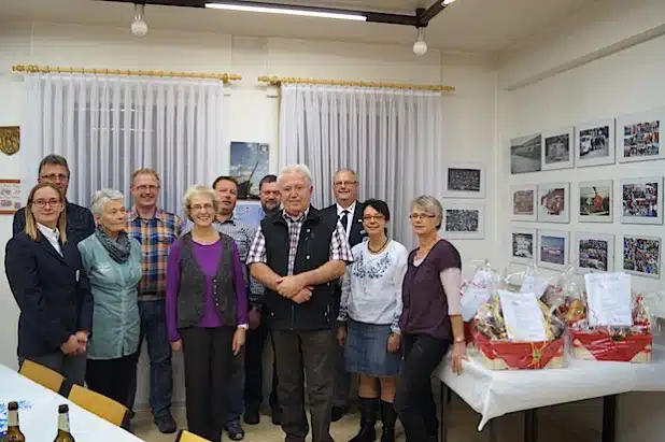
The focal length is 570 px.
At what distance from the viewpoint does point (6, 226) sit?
13.1 feet

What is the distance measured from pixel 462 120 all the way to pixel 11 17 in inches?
135

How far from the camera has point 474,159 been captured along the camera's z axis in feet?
15.5

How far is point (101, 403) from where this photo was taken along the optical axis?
2084 millimetres

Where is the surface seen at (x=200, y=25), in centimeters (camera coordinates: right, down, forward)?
(-94, -139, 402)

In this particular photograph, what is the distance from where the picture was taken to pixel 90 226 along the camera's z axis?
3.57m

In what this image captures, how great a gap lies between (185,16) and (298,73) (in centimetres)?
93

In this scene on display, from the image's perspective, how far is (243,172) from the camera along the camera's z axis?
14.0 ft

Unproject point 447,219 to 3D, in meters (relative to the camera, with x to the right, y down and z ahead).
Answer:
(0.95, -0.01, 4.68)

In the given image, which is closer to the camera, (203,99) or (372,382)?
(372,382)

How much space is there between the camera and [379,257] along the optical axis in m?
3.28

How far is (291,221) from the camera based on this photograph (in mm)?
3010

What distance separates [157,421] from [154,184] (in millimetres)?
1596

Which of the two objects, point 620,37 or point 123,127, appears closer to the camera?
point 620,37

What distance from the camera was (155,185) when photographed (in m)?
3.61

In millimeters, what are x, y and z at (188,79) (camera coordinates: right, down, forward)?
(-1050, -1038, 4129)

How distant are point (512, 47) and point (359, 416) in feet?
10.0

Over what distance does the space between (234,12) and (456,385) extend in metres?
2.71

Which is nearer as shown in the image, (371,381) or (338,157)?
(371,381)

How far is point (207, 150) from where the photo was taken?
4152 mm

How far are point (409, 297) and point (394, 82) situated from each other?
213 centimetres
